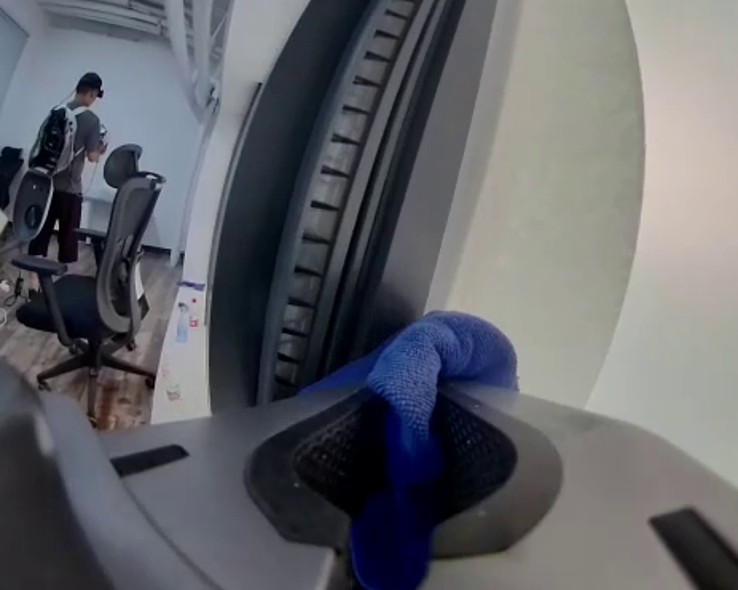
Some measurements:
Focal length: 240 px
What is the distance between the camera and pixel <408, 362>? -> Approximately 8.9 cm
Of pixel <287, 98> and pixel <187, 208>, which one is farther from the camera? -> Pixel <187, 208>
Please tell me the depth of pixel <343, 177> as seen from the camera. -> Approximately 9.4 cm
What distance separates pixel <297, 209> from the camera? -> Approximately 10.1 cm
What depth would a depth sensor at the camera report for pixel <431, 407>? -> Approximately 8.5 cm
